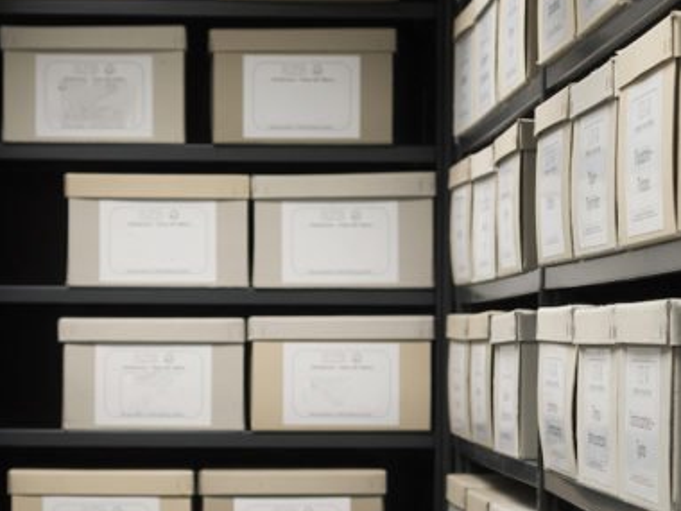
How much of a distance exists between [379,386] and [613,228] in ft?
4.58

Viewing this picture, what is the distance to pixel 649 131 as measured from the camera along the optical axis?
1.63 meters

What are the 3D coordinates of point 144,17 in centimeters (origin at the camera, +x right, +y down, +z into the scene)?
(-41, -49, 317)

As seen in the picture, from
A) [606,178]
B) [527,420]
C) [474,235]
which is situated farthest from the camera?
[474,235]

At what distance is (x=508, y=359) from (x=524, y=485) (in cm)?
37

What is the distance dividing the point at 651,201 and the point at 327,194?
1563 mm

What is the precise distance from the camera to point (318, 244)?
124 inches

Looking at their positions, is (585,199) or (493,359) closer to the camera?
(585,199)

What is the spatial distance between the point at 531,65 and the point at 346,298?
991 mm

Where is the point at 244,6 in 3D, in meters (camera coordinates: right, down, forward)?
(-0.20, -0.51, 3.16)

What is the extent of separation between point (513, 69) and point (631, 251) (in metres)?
0.69

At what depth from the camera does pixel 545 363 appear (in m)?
2.10

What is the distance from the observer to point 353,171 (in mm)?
3346

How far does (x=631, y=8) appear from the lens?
1.78m

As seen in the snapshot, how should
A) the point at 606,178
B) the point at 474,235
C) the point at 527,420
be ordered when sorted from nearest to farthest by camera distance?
1. the point at 606,178
2. the point at 527,420
3. the point at 474,235

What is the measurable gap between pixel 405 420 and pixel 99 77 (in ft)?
3.13

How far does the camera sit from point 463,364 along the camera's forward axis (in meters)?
2.82

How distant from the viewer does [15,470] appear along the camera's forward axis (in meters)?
3.04

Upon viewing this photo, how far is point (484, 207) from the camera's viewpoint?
2.61m

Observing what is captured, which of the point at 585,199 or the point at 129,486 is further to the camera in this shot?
the point at 129,486

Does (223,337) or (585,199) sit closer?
(585,199)

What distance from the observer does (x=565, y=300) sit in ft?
7.76

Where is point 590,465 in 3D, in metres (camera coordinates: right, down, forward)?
(0.31, 0.26, 1.85)
